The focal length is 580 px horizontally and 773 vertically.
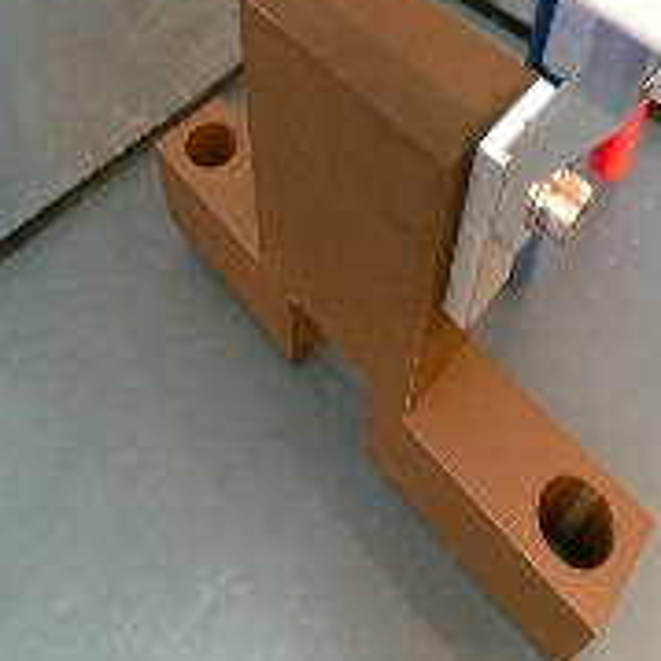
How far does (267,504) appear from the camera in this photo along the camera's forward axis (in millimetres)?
186

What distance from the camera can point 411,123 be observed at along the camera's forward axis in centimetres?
12.0

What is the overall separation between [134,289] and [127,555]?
3.20 inches

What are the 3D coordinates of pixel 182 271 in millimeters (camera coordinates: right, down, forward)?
(-59, -18, 231)

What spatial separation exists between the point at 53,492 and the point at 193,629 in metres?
0.060

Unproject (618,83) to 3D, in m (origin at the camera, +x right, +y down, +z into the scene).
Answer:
(0.049, -0.031, 0.096)

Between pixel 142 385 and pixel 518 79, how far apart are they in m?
0.147

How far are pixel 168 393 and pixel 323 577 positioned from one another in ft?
0.244

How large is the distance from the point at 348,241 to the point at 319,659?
88 millimetres

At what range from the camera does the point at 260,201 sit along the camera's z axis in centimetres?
18.3

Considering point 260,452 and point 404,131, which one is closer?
point 404,131

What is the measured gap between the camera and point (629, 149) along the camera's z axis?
9.51 inches

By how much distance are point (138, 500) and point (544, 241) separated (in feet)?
0.556

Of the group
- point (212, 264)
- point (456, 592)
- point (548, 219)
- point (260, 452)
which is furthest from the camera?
point (212, 264)

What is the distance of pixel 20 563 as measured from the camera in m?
0.179

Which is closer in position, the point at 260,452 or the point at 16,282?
the point at 260,452

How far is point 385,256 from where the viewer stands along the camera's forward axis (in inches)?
5.66

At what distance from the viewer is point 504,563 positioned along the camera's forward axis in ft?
0.551

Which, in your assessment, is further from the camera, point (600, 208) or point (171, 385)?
point (600, 208)

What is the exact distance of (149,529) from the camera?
18.3 centimetres

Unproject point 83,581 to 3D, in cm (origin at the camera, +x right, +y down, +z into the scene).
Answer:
(-7.5, 5.7, 17.6)

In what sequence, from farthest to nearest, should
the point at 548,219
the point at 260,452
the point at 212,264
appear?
1. the point at 212,264
2. the point at 260,452
3. the point at 548,219

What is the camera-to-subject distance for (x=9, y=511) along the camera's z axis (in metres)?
0.187
